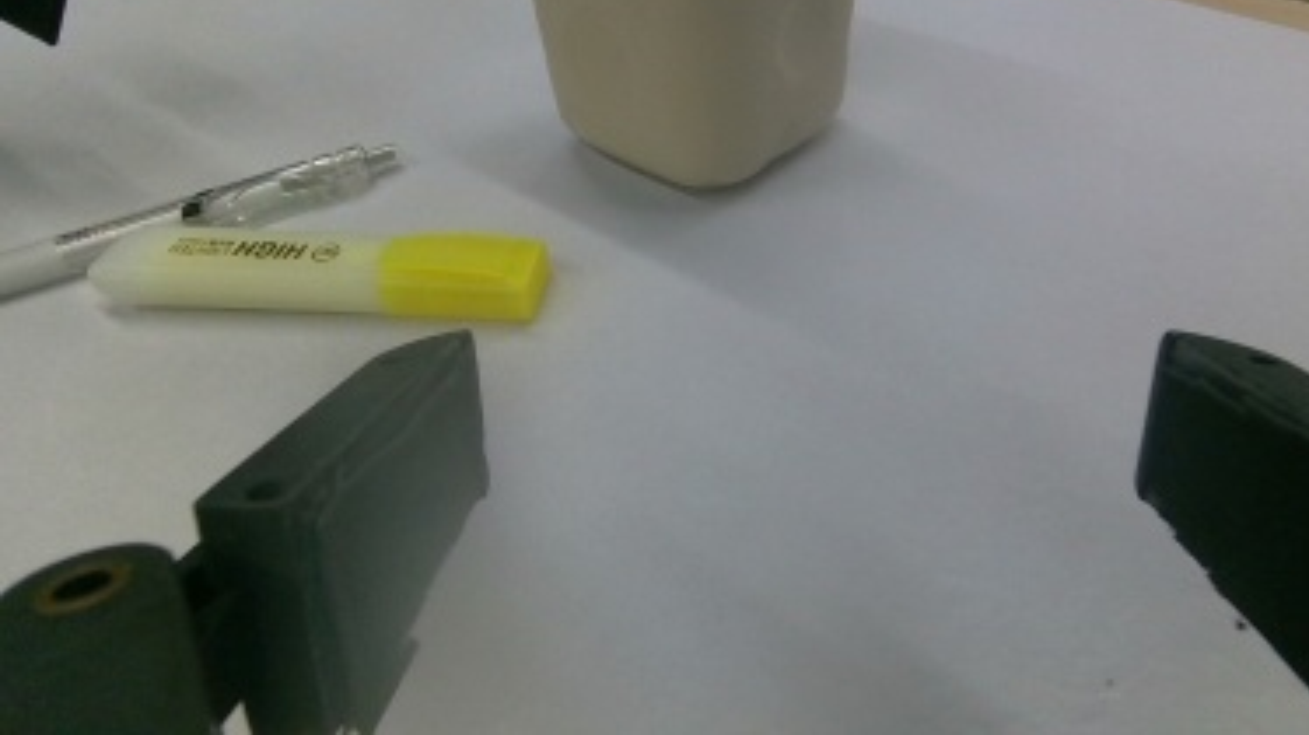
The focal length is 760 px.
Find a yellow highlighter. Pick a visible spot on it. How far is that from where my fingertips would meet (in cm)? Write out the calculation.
Where the fingertips would meet: at (801, 358), depth ≈ 11.2 cm
Yellow highlighter: at (425, 274), depth ≈ 19.4 cm
Forward = object depth − fingertip depth = 19.4 − 11.2 = 8.2 cm
Right of the fingertips ≈ -8.9 cm
Down from the fingertips ≈ -1.6 cm
Total distance = √(forward² + right² + down²) = √(8.2² + (-8.9)² + (-1.6)²) = 12.2 cm
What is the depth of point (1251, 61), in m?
0.302
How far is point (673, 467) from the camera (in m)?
0.166
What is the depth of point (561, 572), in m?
0.148
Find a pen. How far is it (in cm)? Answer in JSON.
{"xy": [327, 180], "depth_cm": 24.1}
